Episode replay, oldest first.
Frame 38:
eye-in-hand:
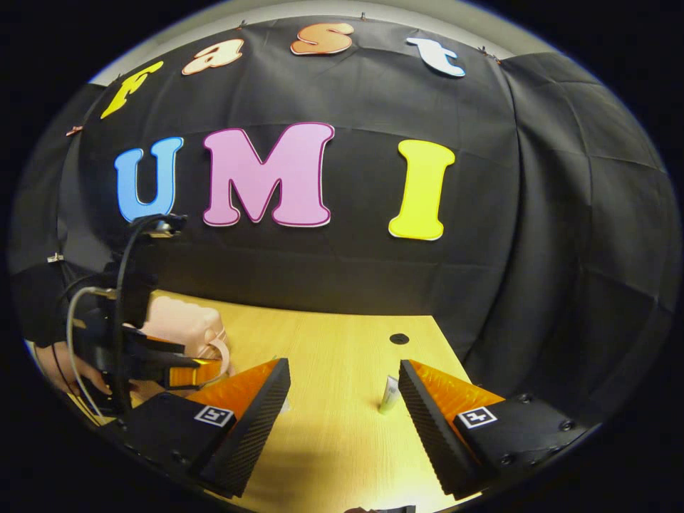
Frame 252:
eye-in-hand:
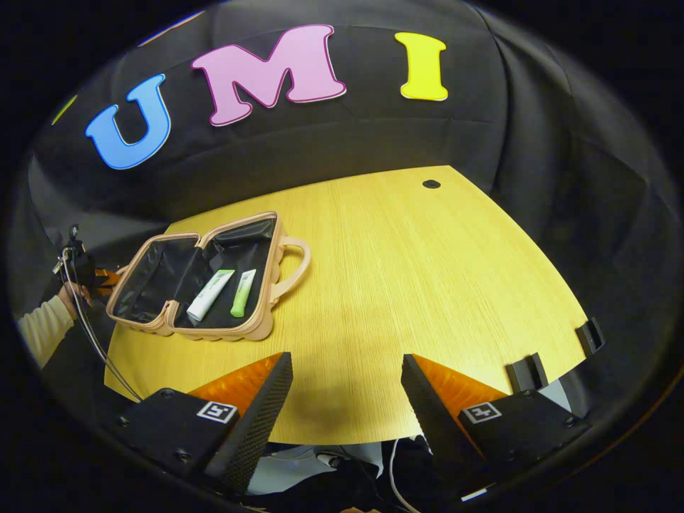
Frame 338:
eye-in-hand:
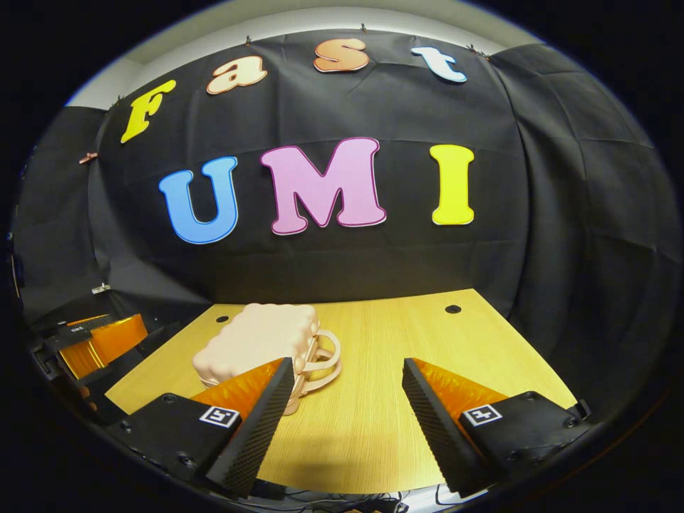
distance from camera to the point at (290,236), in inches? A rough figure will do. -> 28 inches
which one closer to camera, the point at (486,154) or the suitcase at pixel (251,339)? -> the suitcase at pixel (251,339)
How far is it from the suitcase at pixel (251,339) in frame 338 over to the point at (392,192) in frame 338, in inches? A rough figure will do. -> 23 inches
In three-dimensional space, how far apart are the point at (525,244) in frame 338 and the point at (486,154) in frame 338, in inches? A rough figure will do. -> 17 inches
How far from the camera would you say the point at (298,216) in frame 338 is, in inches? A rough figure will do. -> 27 inches
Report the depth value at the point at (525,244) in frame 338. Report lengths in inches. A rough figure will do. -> 28 inches
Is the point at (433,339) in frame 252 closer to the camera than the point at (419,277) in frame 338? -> yes
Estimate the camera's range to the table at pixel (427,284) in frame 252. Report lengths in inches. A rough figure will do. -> 16 inches
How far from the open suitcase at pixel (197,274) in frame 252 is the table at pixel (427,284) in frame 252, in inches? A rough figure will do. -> 19 inches
